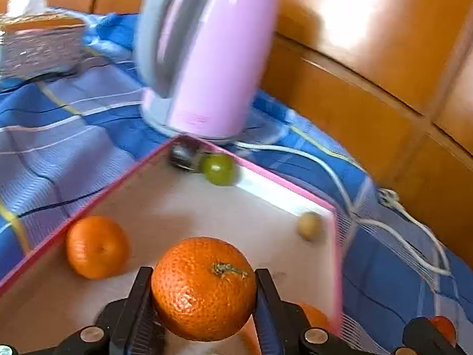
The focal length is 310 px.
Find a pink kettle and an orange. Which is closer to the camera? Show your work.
Pink kettle: at (209, 8), depth ≈ 28.8 cm
Orange: at (203, 283), depth ≈ 9.4 cm
Depths: 9.4 < 28.8
Closer: orange
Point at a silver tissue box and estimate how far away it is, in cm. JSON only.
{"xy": [27, 47], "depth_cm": 34.9}
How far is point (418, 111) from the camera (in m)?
0.405
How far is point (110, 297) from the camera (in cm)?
17.9
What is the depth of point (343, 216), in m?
0.340
